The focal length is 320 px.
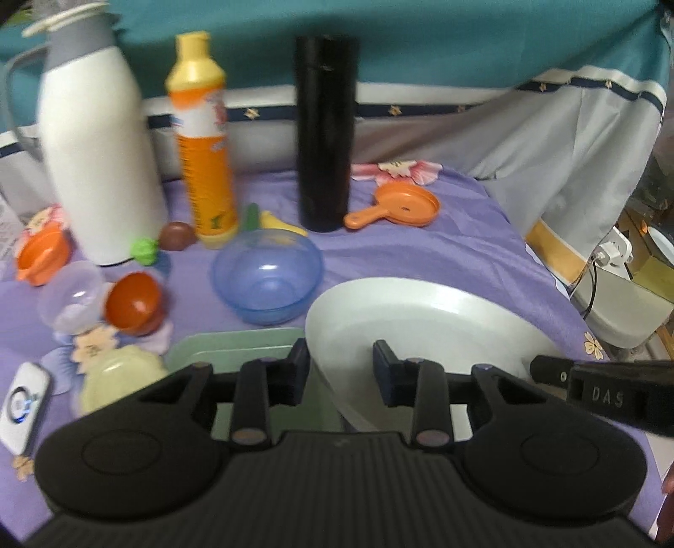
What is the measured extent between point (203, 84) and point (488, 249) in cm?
37.9

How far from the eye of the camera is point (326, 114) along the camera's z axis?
28.6 cm

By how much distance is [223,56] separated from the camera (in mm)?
278

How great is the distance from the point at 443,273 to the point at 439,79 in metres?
0.238

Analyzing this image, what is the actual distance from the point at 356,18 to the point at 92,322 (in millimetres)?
422

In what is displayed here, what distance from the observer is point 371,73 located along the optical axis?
1.034ft

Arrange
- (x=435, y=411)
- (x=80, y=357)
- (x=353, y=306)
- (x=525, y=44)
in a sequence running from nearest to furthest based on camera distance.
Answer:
(x=435, y=411)
(x=353, y=306)
(x=80, y=357)
(x=525, y=44)

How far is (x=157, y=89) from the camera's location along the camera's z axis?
0.311 m

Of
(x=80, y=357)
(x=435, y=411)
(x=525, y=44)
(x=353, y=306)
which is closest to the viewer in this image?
(x=435, y=411)

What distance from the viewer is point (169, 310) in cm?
28.4

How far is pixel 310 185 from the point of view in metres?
0.345

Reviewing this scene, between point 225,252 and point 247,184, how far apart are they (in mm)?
189

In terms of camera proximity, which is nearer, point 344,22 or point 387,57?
point 344,22

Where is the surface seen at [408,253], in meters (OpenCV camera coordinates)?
(0.081, -0.020, 0.362)

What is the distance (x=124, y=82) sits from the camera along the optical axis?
0.228m

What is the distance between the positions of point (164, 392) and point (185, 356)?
19.7cm

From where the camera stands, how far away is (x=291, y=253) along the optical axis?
0.340 meters

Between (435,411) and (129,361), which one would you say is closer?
(435,411)

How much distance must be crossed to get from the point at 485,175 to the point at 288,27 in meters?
0.427

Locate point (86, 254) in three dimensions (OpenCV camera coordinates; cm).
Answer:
(-32.7, -2.0, 30.6)

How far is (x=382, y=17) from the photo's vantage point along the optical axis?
9.76 inches

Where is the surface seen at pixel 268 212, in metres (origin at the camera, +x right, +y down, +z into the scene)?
(-0.091, -0.074, 0.389)

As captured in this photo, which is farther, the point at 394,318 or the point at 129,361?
the point at 129,361
